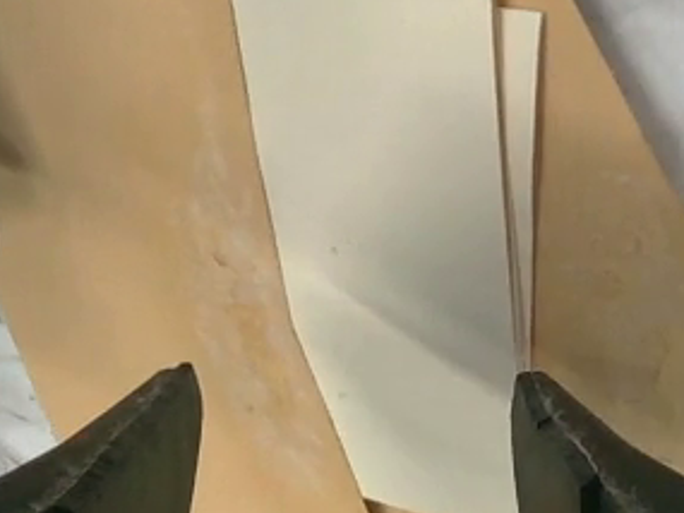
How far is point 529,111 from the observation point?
0.151m

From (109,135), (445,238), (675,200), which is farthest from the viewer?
(109,135)

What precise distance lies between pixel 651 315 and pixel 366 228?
0.053 meters

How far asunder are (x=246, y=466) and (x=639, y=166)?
0.382 feet

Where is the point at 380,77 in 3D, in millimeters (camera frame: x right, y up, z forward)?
(7, 30, 160)

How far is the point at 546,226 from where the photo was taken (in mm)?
158

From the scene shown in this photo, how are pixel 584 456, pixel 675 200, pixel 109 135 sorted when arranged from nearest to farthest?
1. pixel 584 456
2. pixel 675 200
3. pixel 109 135

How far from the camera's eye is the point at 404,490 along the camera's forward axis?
0.650 feet

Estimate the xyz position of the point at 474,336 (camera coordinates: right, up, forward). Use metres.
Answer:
(0.025, -0.015, 0.174)

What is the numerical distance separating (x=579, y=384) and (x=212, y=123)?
8.4 centimetres

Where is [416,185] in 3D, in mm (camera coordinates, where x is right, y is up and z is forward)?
(13, 12, 166)

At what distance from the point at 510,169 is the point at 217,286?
7.0 cm

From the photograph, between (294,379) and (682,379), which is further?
(294,379)

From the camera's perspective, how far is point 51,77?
0.194 meters

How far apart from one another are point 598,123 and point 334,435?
0.090 m

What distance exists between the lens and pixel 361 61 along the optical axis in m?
0.160

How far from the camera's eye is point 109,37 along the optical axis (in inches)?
7.21

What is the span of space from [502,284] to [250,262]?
0.171ft

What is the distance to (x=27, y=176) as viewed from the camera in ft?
0.684

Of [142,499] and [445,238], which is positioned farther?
[445,238]

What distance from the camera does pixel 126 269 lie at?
0.676ft

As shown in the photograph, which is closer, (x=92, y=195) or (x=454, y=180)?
(x=454, y=180)

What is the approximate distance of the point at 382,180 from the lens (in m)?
0.169
